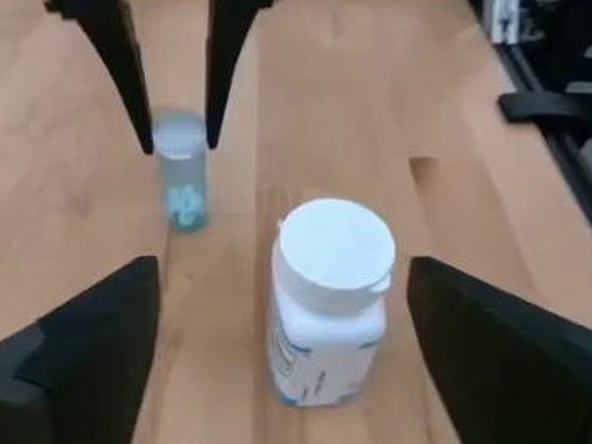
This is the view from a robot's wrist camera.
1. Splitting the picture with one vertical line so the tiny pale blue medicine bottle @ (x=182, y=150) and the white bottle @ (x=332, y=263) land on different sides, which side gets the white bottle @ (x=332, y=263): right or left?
Right.
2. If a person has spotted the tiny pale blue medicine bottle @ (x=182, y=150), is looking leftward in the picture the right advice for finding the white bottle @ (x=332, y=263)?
No.
